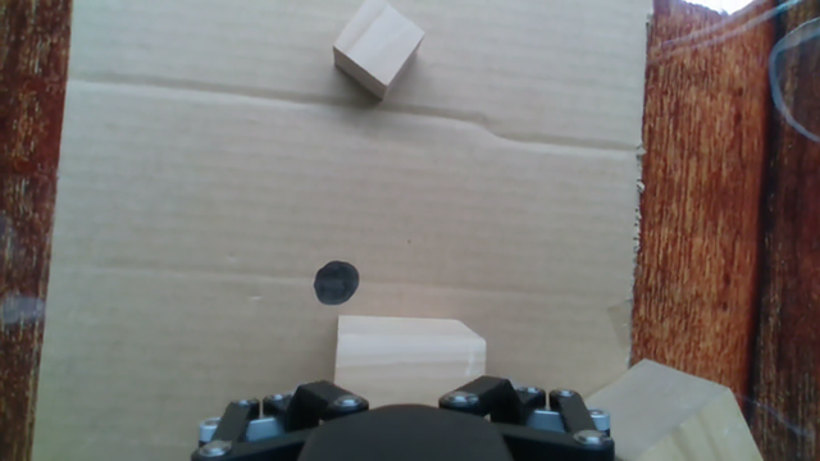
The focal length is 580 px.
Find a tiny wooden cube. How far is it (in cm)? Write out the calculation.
Location: (377, 44)
Edge pixels: (347, 24), (406, 67)
Size in pixels = sqrt((406 - 347)^2 + (67 - 24)^2) = 73 px
True size: about 3.2 cm
Depth = focal length * true size / size in pixels = 580 * 3.2 / 73 = 25.4 cm
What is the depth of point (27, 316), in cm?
27.3
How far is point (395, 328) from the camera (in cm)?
25.0
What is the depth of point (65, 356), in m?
0.27
